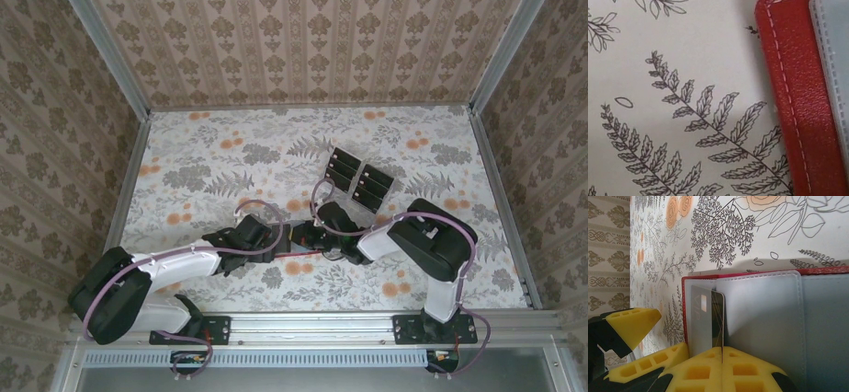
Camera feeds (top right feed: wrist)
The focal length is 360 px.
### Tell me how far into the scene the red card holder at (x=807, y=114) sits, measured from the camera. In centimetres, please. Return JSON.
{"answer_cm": 9.9}

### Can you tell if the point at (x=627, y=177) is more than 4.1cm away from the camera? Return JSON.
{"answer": true}

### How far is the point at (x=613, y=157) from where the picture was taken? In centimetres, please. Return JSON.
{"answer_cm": 9.6}

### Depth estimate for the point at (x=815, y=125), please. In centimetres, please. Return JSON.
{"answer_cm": 9.9}

